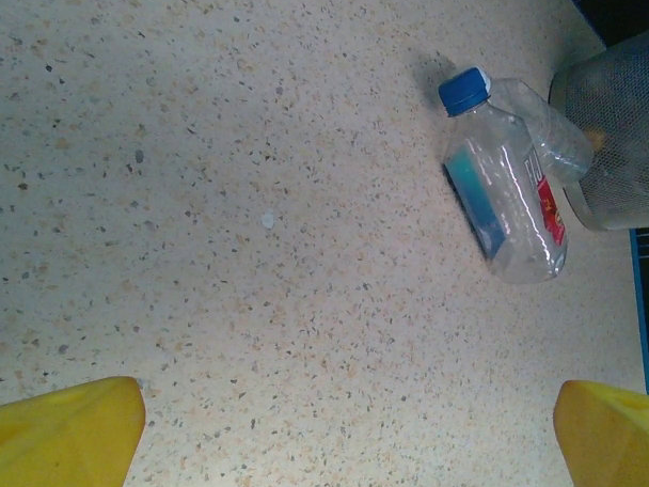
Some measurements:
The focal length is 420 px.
What is the projected distance from the fingertips to the bottle at <492, 165> along the approach direction? No need to be exact.
Answer:
approx. 22 centimeters
How far laterally do the gripper fingers have to travel to be aligned with the bottle at <492, 165>? No need to be exact.
Answer:
10 centimeters right
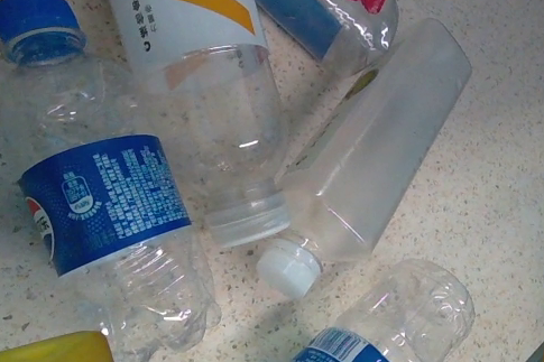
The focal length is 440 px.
What is the projected distance from the fingertips to the white bottle at <347, 184> along the approach direction? No need to be exact.
Answer:
approx. 14 centimeters
How far laterally do the gripper fingers have to travel to be aligned with the white bottle at <347, 184>? No need to be exact.
Answer:
1 centimeter right
